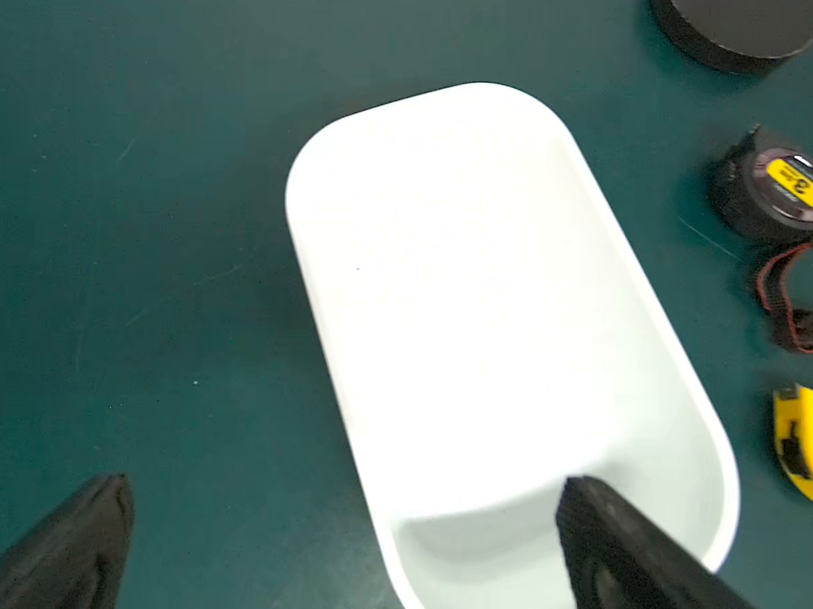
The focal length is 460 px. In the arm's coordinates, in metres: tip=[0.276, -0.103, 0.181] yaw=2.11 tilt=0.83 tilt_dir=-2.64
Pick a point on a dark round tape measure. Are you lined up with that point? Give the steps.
Dark round tape measure: pixel (775, 198)
Where the gripper would land if lowered vertically: (335, 456)
Error right in the image: about 0.268 m
Error up in the image: about 0.137 m
Image right, in the arm's axes = (cos(yaw), sin(yaw)) = (cos(2.11), sin(2.11)) = (-0.513, 0.858)
Image up, in the arm's axes = (-sin(yaw), cos(yaw)) = (-0.858, -0.513)
Move = error right * image right + error up * image up = 0.268 * (-0.513, 0.858) + 0.137 * (-0.858, -0.513) = (-0.255, 0.160) m
Goal = tip + move = (0.276, -0.103) + (-0.255, 0.160) = (0.021, 0.057) m
Length of the move = sqrt((-0.255)^2 + 0.160^2) = 0.301 m
Lined up (within 0.02 m)? 0.301 >= 0.02, so no
